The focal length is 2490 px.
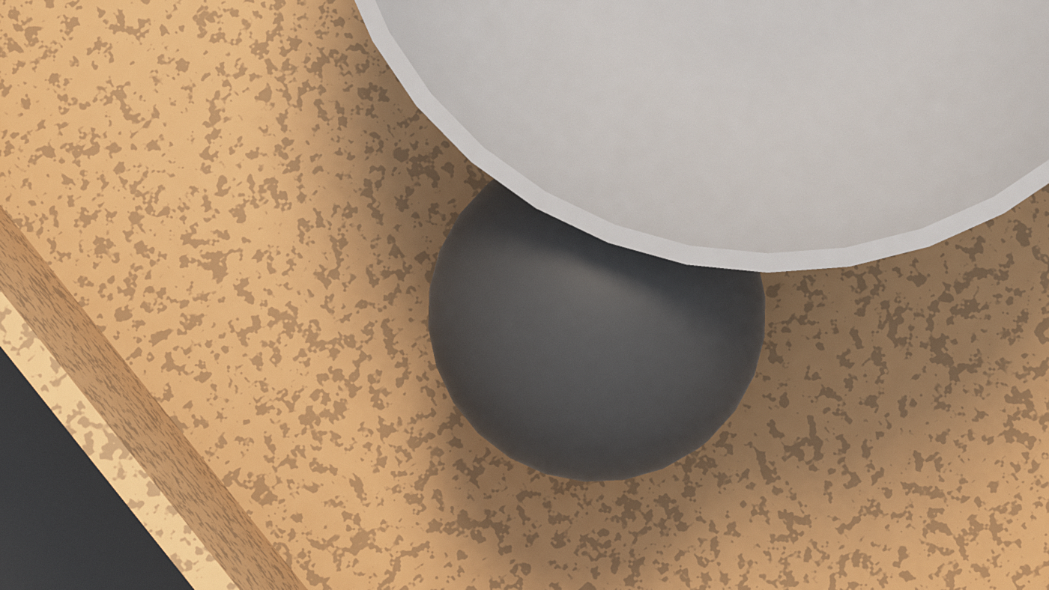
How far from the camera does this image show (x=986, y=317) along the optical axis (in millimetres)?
449

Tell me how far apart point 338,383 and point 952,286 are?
0.367 feet

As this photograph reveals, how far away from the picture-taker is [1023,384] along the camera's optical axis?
0.448 meters

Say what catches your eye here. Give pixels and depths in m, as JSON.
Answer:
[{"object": "ball", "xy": [586, 342], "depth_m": 0.392}]

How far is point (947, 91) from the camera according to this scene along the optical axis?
40.6cm

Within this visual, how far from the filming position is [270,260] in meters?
0.449

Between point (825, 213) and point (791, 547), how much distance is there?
78mm

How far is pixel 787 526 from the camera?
1.466 feet

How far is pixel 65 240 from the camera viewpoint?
0.449 metres

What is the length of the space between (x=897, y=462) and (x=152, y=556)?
135mm

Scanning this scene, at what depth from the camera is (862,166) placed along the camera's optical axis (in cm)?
40.1

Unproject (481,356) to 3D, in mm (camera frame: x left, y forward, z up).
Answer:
(7, 401, -10)

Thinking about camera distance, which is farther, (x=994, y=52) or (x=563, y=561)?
(x=563, y=561)

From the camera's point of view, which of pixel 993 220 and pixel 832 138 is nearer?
pixel 832 138

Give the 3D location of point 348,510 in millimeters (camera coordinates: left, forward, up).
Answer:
(32, 447, -39)

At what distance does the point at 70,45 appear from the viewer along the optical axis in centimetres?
45.0

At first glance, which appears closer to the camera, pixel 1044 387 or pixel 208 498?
pixel 208 498

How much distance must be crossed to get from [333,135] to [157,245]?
3.7cm
